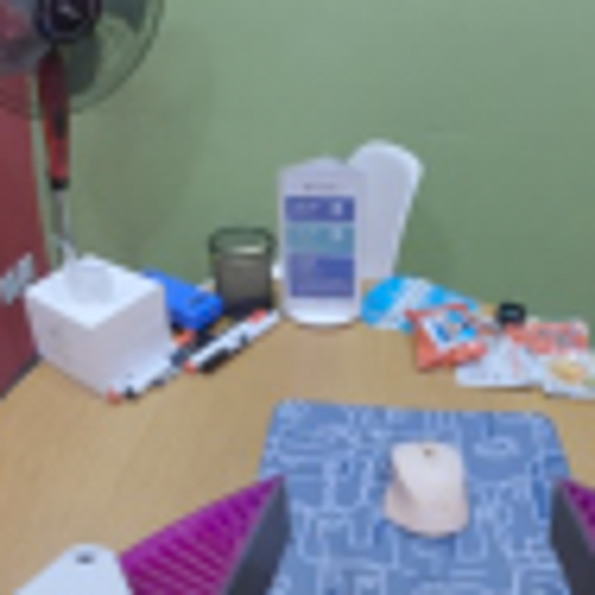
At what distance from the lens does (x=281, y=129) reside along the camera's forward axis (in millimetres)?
1426

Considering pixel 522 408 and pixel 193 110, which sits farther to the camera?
pixel 193 110

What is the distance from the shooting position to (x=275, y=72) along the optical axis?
53.25 inches

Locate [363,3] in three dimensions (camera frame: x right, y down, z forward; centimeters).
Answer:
(13.3, -72.1, 122.1)

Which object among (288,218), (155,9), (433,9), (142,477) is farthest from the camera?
(433,9)

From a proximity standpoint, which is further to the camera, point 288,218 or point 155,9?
point 155,9

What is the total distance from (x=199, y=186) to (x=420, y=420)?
45.84 inches

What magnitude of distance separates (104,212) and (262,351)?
1.179 metres

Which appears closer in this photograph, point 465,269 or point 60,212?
point 60,212

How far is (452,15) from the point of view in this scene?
1.190 metres

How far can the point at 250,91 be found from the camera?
1.391 m

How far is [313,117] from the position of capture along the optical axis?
1393mm

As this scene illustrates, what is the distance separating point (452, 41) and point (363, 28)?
8.76 inches

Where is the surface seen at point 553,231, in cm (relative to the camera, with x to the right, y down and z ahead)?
(70.1, -18.5, 140.8)

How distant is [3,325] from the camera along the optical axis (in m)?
1.611

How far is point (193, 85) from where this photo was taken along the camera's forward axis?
1.411 metres

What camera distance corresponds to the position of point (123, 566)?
10.7 cm

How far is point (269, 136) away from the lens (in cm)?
144.2

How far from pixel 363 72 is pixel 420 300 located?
777mm

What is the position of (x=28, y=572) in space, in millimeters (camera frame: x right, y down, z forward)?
(-245, 230, 387)

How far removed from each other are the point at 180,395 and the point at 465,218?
1074mm

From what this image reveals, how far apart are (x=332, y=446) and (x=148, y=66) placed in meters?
1.255

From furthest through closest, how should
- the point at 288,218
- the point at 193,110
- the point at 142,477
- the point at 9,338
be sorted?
the point at 9,338, the point at 193,110, the point at 288,218, the point at 142,477
